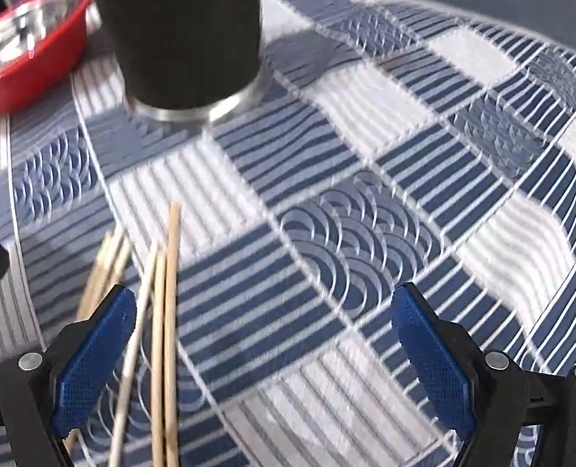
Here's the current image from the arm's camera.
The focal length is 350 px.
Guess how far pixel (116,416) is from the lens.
14.3 centimetres
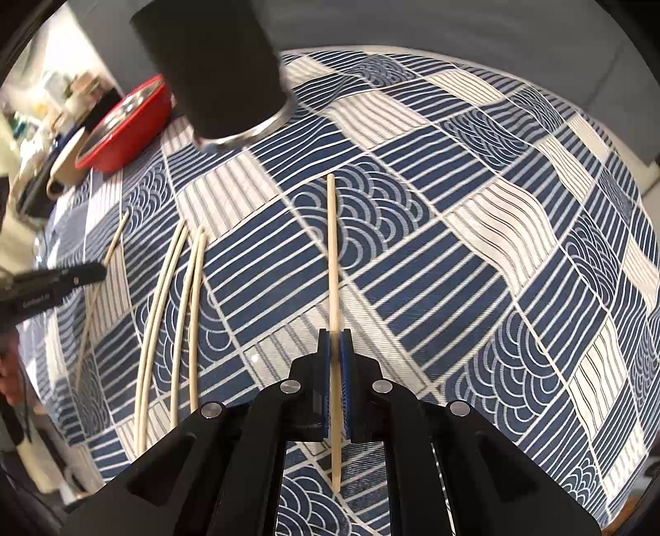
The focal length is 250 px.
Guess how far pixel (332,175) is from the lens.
17.1 centimetres
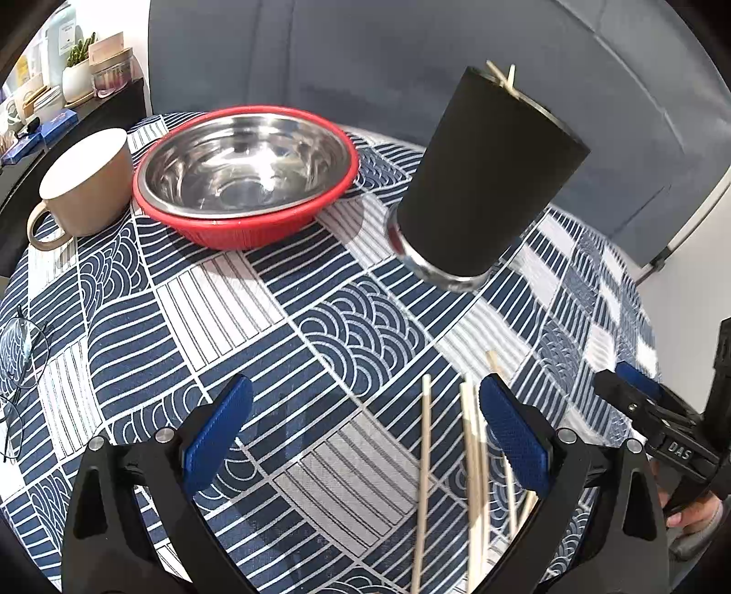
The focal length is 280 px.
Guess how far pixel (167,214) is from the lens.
13.1 centimetres
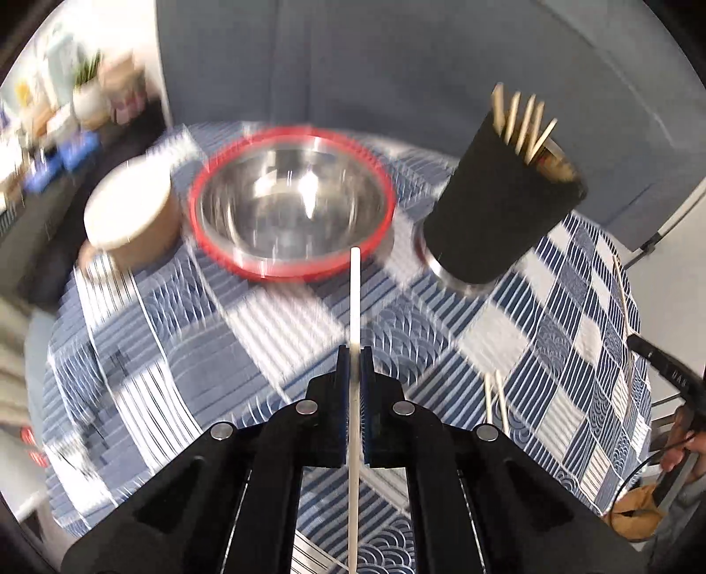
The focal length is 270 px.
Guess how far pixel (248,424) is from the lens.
18.6 centimetres
